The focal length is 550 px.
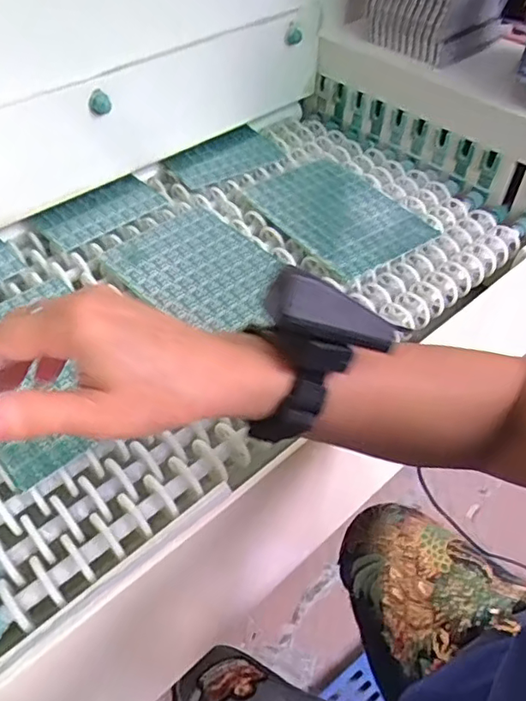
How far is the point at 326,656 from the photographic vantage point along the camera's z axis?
3.881ft

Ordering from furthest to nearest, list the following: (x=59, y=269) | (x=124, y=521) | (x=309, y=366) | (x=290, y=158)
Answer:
(x=290, y=158) > (x=59, y=269) > (x=124, y=521) > (x=309, y=366)

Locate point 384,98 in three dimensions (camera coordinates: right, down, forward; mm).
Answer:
(161, -333, 734)

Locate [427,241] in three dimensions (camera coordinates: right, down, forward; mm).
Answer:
(183, -121, 617)

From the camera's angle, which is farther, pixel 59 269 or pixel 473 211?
pixel 473 211

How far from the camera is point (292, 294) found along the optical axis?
0.265 m

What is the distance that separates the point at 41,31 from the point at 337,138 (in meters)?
0.554

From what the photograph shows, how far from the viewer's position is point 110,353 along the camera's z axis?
9.49 inches

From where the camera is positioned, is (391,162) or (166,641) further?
(391,162)

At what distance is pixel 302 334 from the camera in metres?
0.270

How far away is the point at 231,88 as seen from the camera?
79.3 centimetres

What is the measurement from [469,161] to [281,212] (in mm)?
249

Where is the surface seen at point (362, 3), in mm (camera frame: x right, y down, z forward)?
(135, -468, 749)

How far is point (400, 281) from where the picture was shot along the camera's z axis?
0.580 meters

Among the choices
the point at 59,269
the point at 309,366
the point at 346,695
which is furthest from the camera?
the point at 346,695

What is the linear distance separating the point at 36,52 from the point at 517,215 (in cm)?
83.7

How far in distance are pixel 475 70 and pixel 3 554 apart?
774mm

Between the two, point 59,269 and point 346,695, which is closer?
point 59,269

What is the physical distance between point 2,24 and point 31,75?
9.4 centimetres

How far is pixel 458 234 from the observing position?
63.7cm

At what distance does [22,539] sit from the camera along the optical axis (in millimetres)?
407

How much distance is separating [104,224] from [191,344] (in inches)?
16.66

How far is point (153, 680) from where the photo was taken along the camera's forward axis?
2.003ft
